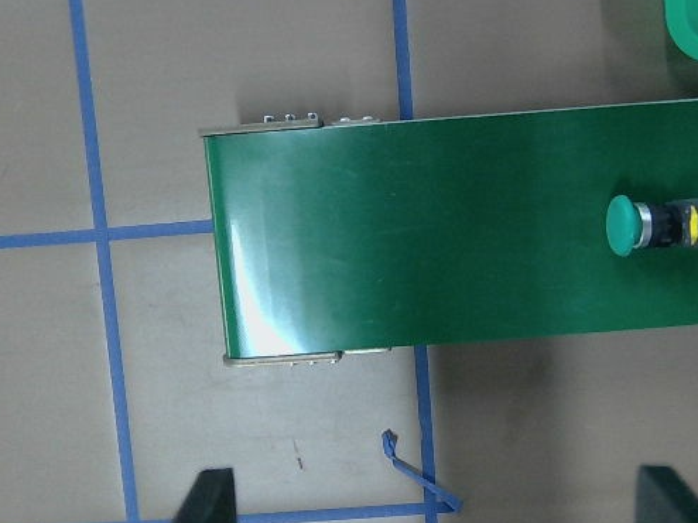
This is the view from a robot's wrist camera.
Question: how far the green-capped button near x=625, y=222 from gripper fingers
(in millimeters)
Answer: 288 mm

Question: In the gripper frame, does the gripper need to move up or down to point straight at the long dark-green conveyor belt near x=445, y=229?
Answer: up

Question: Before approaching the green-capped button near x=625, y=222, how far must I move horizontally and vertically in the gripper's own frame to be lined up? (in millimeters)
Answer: right by 135 mm and up by 41 mm

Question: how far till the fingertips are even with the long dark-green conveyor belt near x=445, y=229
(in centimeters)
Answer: 27.3 cm

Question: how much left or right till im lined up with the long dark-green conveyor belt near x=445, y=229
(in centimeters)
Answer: right by 2.5 cm

